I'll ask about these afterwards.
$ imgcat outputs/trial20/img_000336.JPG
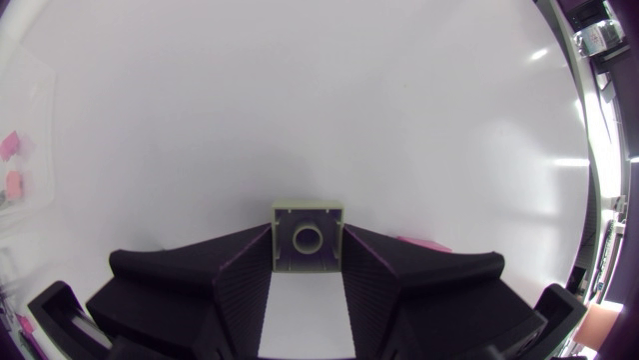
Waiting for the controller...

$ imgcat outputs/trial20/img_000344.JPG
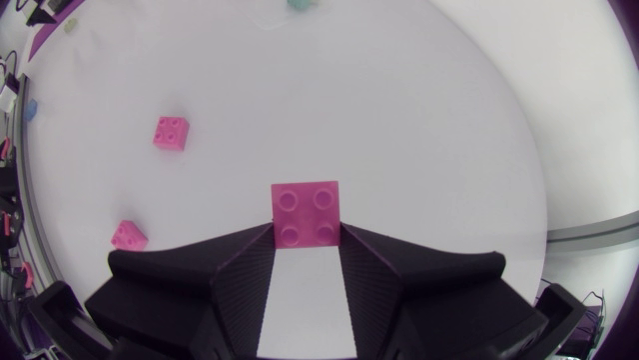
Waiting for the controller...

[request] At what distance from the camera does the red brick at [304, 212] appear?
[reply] 9.7 cm
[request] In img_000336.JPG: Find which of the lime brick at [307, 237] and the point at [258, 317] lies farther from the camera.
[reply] The lime brick at [307, 237]
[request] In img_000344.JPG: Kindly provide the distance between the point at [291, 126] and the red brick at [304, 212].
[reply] 15.7 cm
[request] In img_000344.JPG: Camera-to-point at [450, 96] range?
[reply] 30.0 cm
